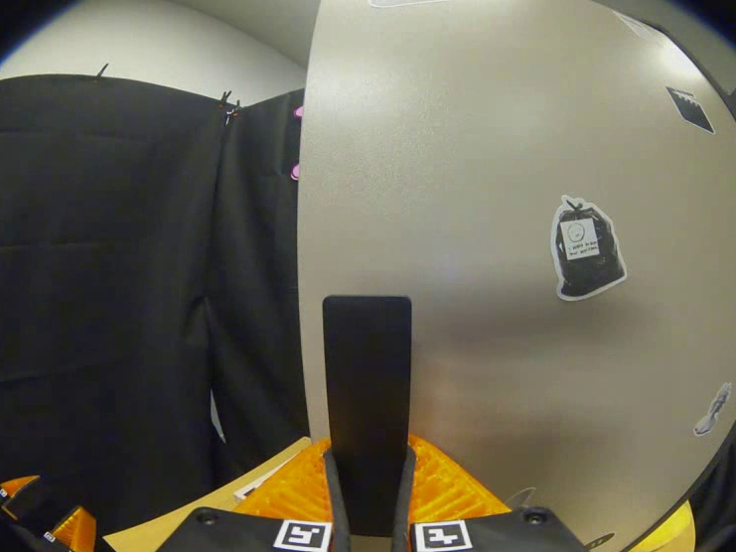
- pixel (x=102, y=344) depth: 0.655 metres
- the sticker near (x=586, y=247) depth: 0.146 metres
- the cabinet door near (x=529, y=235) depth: 0.152 metres
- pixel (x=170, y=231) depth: 0.833 metres
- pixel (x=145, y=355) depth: 0.764 metres
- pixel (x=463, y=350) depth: 0.155 metres
